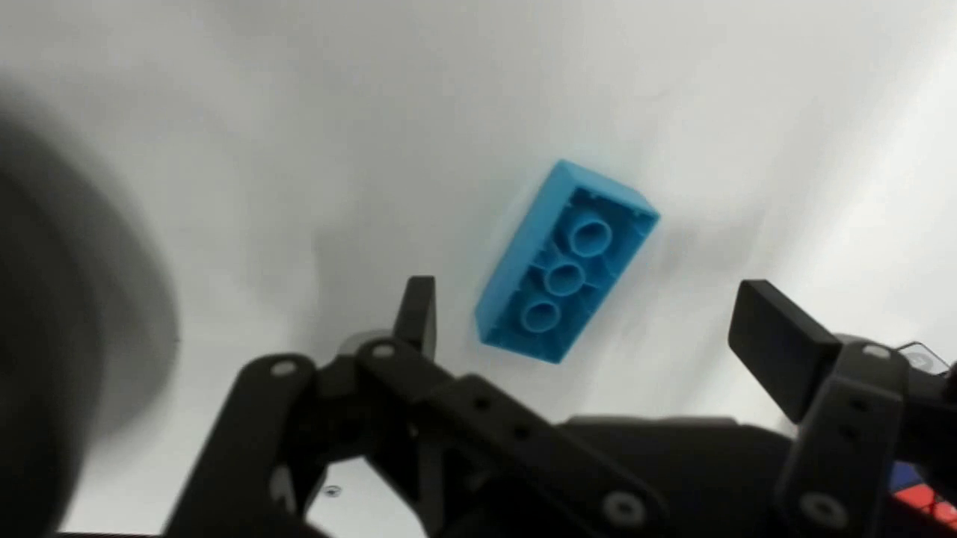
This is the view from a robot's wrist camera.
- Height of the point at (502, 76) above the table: 0.0 centimetres
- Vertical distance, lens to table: 17.1 centimetres
